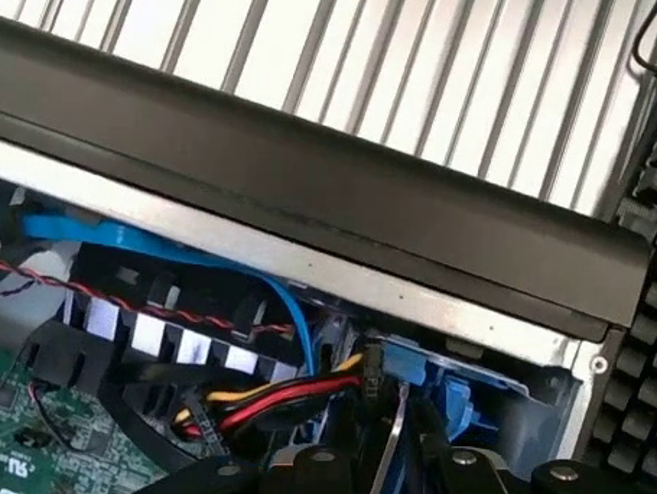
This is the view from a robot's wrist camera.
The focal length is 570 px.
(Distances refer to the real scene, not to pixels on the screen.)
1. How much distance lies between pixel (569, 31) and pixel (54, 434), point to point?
Estimated: 0.383 m.
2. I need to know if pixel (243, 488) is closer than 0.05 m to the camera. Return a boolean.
false
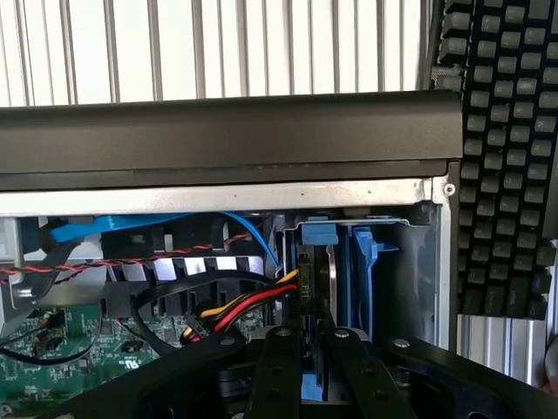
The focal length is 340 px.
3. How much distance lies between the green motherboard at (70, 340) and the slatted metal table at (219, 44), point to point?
Estimated: 0.306 m.
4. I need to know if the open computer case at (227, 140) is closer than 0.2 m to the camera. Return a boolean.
true
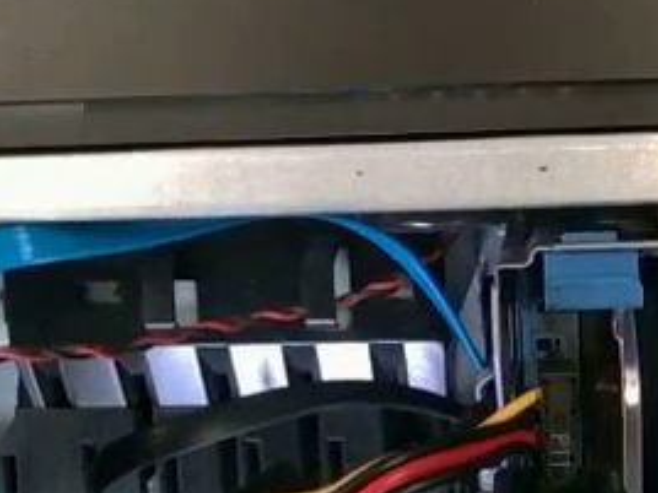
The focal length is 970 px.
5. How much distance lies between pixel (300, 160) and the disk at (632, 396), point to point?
Estimated: 0.071 m.
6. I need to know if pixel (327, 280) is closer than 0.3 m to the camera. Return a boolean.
true
